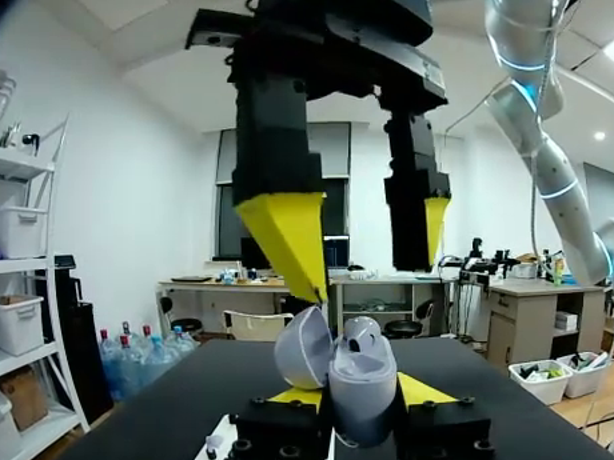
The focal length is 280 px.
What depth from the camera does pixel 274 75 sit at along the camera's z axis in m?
0.087

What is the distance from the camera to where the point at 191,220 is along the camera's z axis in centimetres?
319.4

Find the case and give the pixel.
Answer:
(353, 375)

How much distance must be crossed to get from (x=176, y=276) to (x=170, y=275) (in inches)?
4.75

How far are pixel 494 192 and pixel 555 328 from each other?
1.781 m

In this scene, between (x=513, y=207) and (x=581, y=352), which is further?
(x=513, y=207)

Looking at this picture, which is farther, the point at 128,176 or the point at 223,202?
the point at 223,202

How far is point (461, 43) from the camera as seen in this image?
1.479 m

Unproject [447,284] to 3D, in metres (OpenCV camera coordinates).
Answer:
(1.333, 0.504, 2.401)

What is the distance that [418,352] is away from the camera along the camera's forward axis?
0.561 meters

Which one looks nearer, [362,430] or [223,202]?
[362,430]

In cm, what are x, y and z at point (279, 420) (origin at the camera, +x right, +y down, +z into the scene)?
(-1.0, 5.4, 6.8)

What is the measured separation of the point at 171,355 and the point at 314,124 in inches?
109.72

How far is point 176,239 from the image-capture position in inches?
113.39

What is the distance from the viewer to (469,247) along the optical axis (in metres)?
2.794

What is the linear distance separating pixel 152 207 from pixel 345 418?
2865 mm

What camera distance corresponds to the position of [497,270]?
173.0 cm

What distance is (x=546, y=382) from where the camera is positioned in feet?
3.174
